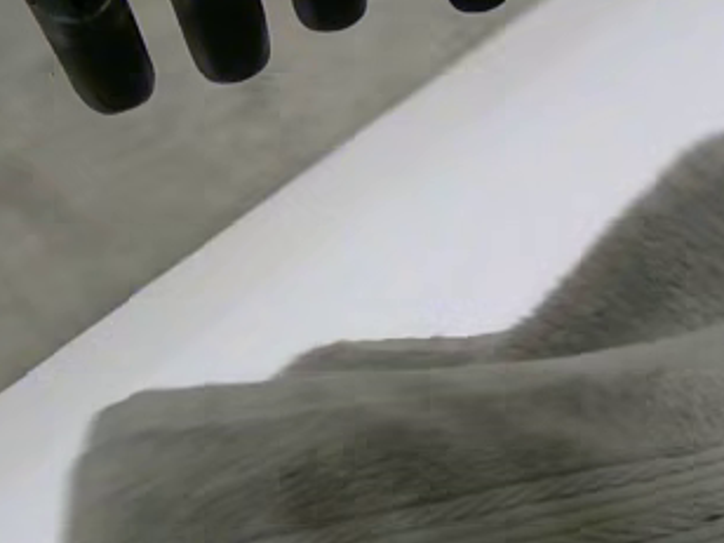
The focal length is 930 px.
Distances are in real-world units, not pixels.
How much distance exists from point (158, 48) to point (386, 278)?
0.284 metres

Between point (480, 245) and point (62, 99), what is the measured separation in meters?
0.329

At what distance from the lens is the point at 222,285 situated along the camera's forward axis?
61.1 cm

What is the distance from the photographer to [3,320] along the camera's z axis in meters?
0.643

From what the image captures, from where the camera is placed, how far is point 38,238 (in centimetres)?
65.0

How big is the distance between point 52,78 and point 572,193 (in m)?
0.366

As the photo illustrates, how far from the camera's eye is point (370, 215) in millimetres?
581

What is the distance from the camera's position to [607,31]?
643 millimetres

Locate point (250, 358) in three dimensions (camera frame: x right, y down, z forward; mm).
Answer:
(-57, 46, 496)

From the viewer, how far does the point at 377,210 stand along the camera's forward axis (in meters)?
0.581

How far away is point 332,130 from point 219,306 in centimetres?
21.9

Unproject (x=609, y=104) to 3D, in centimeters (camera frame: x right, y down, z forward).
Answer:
(14.3, -9.6, 52.5)

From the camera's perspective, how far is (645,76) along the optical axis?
530mm

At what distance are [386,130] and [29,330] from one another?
28.6cm

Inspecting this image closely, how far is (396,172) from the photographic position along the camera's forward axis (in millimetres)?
624

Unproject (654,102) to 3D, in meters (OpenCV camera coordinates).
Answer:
(0.159, -0.093, 0.493)

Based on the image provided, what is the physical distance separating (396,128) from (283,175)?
94 millimetres

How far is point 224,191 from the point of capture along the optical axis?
70.7cm
